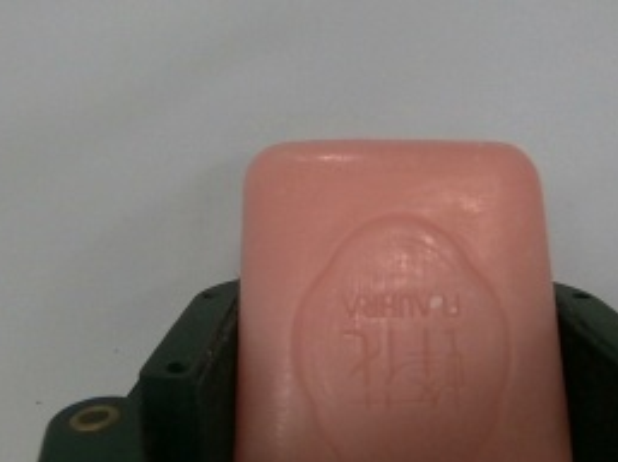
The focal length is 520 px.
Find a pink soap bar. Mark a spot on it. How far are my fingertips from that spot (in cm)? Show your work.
Where the fingertips would meet: at (378, 323), depth ≈ 11.4 cm
Pink soap bar: at (402, 458), depth ≈ 7.4 cm
Ahead = object depth − fingertip depth = 7.4 − 11.4 = -4.0 cm
Right of the fingertips ≈ 0.0 cm
Down from the fingertips ≈ 1.7 cm
Distance = √(ahead² + right² + down²) = √((-4.0)² + 0.0² + 1.7²) = 4.3 cm
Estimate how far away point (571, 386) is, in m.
0.082
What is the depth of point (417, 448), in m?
0.075
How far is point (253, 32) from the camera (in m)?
0.128
